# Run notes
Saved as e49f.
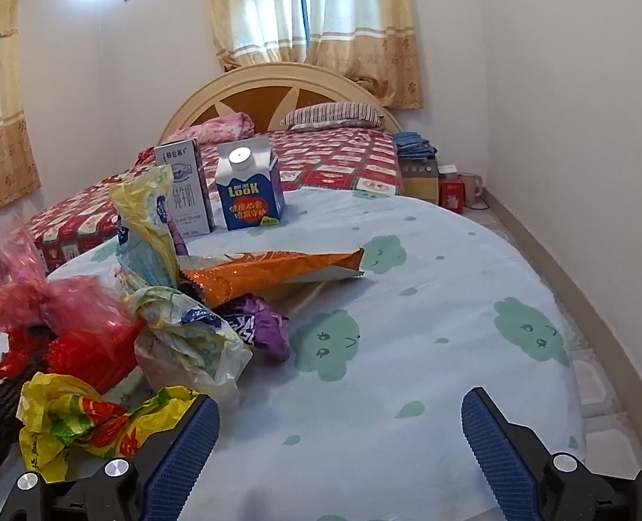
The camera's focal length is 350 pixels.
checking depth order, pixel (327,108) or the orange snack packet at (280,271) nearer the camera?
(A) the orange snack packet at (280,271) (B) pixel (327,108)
A
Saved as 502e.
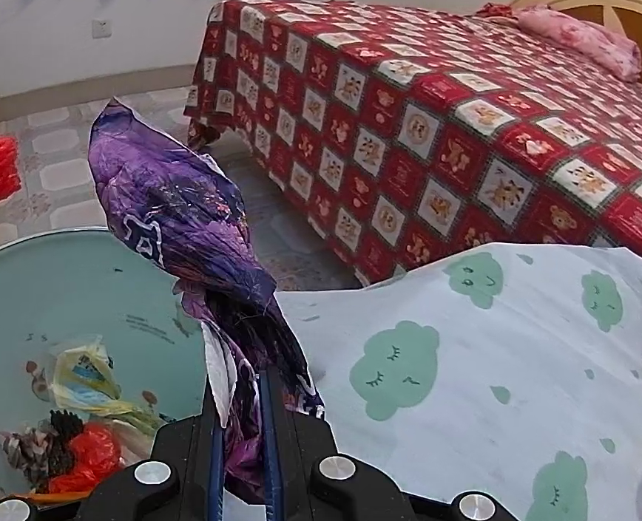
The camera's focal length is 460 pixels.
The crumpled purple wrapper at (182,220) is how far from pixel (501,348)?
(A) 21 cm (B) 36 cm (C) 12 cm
A
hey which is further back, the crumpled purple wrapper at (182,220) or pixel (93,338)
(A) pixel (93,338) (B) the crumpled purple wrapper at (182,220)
A
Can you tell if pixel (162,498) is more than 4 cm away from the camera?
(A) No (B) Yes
B
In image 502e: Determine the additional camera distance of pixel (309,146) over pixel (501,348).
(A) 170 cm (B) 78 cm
B
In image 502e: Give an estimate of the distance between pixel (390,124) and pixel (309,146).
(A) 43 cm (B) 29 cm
B
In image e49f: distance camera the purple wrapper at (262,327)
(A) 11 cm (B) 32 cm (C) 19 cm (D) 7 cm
C
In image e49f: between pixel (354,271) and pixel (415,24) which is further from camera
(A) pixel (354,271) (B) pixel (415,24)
B
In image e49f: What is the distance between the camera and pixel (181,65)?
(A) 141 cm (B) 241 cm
B
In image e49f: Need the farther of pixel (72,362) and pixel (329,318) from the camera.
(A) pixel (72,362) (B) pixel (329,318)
B
